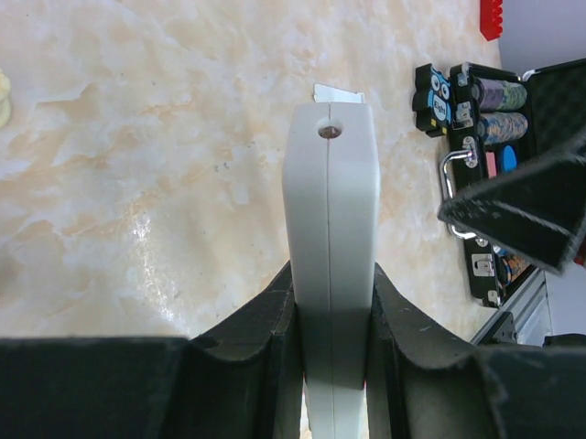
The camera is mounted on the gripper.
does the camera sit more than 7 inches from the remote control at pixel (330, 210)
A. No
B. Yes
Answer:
A
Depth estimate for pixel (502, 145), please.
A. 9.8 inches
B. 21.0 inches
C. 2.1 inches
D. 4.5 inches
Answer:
B
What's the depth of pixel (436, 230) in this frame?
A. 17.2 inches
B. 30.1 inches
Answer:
A
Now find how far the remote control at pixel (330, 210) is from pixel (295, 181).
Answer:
0.4 inches.
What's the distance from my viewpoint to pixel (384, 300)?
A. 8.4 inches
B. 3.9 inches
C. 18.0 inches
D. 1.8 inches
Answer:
B
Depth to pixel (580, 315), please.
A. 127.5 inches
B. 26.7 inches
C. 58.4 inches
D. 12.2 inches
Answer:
B
